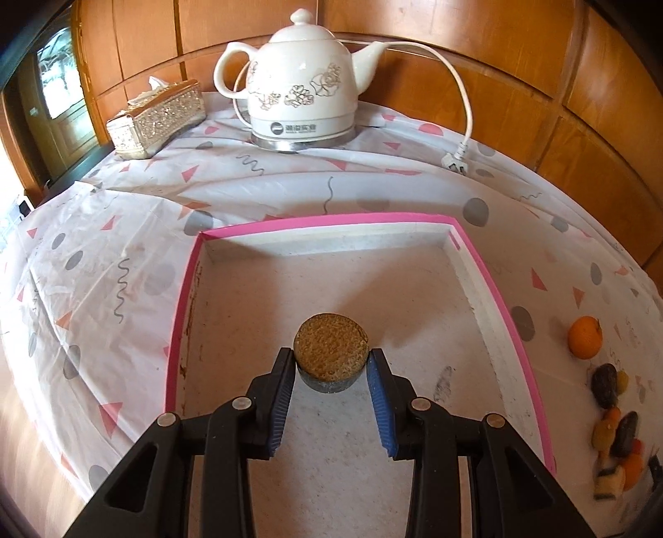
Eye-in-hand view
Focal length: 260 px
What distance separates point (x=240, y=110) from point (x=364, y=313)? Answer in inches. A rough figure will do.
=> The distance is about 15 inches.
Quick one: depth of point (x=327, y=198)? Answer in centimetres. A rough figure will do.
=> That's 21 centimetres.
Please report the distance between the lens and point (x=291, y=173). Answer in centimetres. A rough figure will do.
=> Roughly 22 centimetres from the viewpoint.
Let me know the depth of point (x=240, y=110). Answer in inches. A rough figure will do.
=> Estimated at 13 inches.
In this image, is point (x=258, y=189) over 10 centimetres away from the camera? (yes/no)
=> Yes
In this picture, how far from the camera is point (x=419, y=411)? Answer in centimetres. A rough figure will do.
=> About 7 centimetres.
